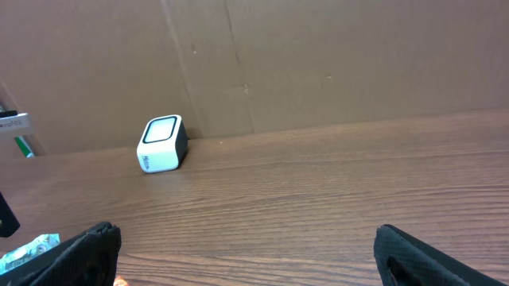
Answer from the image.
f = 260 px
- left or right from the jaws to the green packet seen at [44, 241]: left
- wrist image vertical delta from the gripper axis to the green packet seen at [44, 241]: down: 8.5 inches
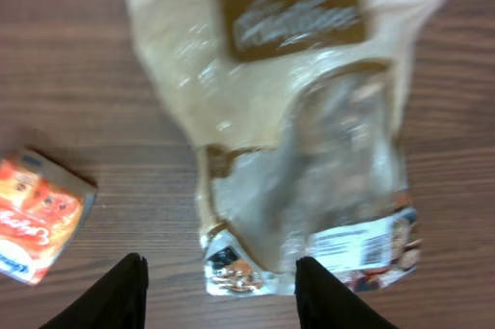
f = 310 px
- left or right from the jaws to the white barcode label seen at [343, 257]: right
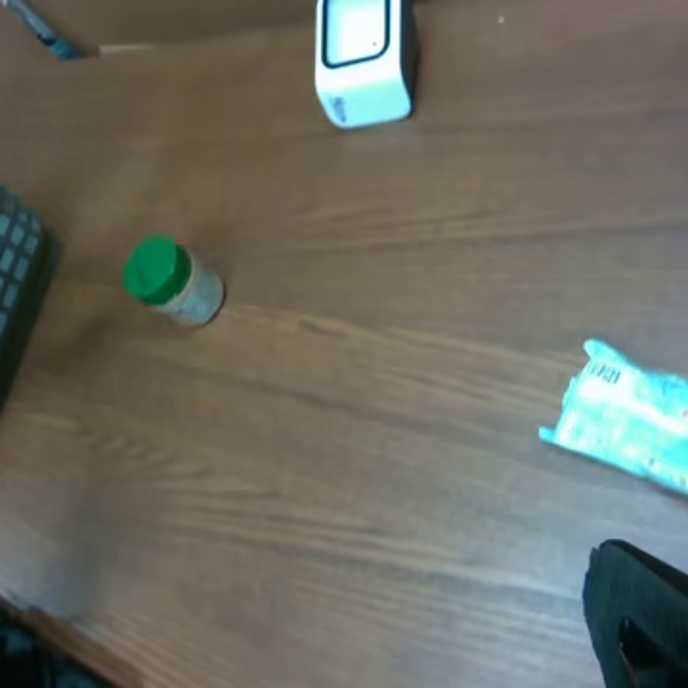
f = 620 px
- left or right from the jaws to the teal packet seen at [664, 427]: right
